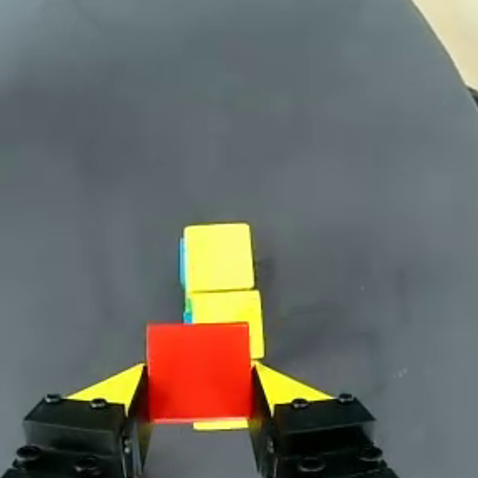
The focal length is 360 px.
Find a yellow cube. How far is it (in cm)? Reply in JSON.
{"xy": [219, 260], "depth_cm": 15.7}
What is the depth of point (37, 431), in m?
0.068
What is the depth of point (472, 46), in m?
1.341
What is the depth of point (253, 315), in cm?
15.0
